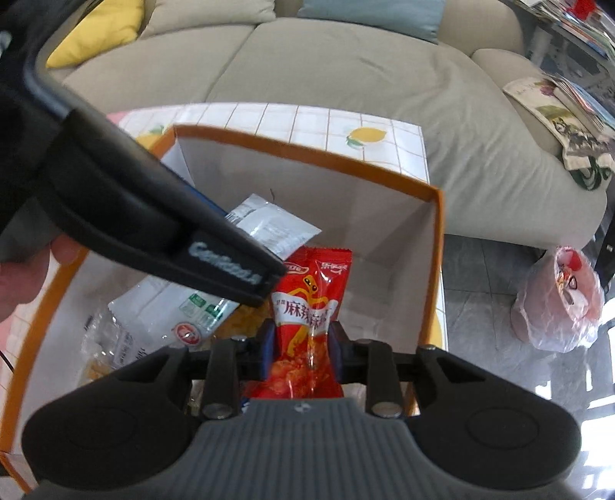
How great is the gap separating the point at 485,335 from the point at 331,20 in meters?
1.01

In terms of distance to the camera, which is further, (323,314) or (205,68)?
(205,68)

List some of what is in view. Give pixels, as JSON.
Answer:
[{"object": "yellow cushion", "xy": [100, 26]}]

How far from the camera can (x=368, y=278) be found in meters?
0.26

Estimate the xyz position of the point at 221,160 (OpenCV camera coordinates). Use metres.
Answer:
(-0.065, -0.077, 0.211)

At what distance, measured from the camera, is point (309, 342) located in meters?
0.13

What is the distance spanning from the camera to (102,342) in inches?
6.59

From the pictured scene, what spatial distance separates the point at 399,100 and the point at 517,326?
0.62m

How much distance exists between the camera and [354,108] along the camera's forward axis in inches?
16.19

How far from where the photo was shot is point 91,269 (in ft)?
0.51

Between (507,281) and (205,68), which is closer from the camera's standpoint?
(205,68)

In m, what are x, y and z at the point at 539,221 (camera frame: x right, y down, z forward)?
(0.548, -0.087, 0.500)

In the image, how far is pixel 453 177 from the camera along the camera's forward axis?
0.48 m

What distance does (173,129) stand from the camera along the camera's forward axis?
0.19m

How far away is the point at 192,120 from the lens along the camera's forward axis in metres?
0.38

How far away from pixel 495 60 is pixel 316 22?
603 mm

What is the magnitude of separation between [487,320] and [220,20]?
1.16 m

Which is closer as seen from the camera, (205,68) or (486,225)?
(205,68)
